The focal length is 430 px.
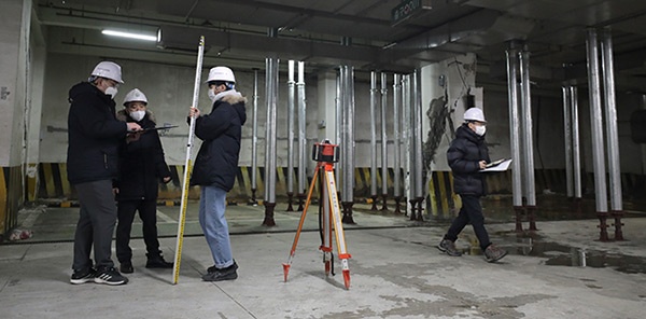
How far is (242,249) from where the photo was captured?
4891 mm

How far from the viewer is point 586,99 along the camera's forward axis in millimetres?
16000

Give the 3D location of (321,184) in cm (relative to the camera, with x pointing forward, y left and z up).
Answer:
(351, 1, -20)

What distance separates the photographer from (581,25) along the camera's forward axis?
20.6 feet

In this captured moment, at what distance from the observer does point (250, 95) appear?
13008 millimetres

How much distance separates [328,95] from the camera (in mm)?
12203

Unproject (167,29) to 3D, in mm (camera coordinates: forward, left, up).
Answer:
(6301, 2261, 1886)

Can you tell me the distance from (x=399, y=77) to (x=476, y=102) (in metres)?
2.12

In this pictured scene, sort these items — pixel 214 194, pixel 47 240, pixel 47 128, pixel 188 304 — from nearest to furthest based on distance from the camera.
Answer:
pixel 188 304
pixel 214 194
pixel 47 240
pixel 47 128

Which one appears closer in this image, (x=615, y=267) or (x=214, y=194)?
(x=214, y=194)

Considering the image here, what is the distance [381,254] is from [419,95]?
15.1ft

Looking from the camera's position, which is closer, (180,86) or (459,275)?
(459,275)

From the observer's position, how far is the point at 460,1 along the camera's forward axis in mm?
5254

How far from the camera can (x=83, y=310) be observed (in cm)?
263

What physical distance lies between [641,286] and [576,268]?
643mm

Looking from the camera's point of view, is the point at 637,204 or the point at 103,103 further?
the point at 637,204

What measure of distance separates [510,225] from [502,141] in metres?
9.73

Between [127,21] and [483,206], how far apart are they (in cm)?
978

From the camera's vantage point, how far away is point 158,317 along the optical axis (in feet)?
8.27

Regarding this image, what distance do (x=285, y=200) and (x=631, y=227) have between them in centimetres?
816

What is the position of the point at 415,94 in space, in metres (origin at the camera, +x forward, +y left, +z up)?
(8.44, -1.79, 1.27)

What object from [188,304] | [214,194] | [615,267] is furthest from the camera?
[615,267]

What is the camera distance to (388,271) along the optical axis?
3.83 m
